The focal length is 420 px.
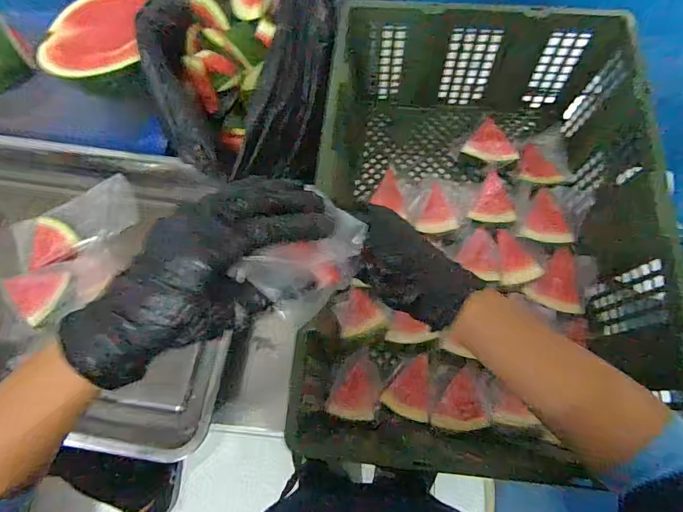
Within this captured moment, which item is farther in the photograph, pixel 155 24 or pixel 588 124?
pixel 588 124

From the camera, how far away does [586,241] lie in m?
0.55

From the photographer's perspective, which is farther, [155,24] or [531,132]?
[531,132]

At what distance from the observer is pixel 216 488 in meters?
1.22

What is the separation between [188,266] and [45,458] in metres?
0.18

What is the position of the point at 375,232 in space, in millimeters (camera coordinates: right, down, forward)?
(27, -19, 342)

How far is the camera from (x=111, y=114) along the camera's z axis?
0.81m

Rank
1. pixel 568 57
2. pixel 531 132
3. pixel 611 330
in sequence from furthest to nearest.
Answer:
pixel 531 132, pixel 568 57, pixel 611 330

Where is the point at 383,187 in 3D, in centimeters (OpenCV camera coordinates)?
(6.2, -10.3, 62.4)

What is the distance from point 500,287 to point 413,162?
0.788 feet

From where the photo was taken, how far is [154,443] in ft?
1.60

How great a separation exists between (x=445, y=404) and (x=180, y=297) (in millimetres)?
373

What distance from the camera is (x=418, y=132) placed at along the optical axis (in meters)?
0.68

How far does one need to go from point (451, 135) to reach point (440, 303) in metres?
0.43

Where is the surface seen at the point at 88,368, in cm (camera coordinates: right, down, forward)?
(-15.4, 6.9, 25.5)

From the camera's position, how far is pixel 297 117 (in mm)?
534

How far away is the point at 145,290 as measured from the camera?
0.822 feet

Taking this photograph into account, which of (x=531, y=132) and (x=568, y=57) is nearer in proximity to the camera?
(x=568, y=57)

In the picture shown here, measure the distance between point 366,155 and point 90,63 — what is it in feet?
1.38

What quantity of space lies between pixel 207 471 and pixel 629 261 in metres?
1.22

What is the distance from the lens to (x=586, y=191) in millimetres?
572

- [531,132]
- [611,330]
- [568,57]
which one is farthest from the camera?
[531,132]

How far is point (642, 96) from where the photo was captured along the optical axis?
489 mm
